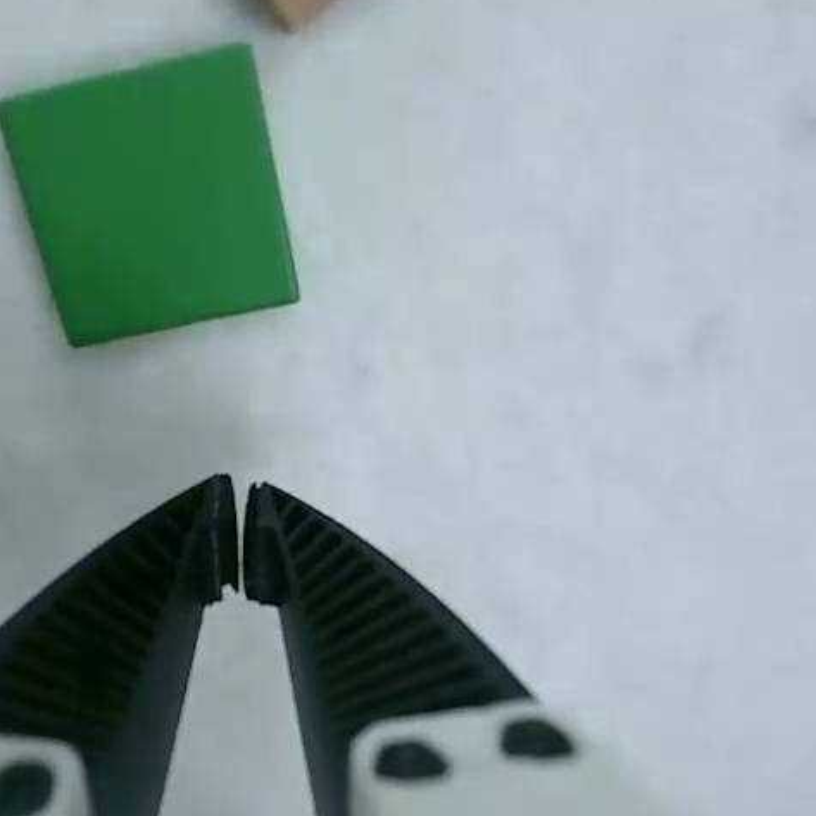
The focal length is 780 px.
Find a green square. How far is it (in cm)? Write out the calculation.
Pixel: (150, 194)
Edges: (121, 71), (182, 324)
Span in the image = sqrt((182 - 121)**2 + (324 - 71)**2) = 260 px
Physical span ~ 3.5 cm
Depth = focal length * physical span / span in the image = 780 * 3.5 / 260 = 10.5 cm
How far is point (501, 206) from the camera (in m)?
0.119
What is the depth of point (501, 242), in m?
0.121
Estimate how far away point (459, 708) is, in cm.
8.1
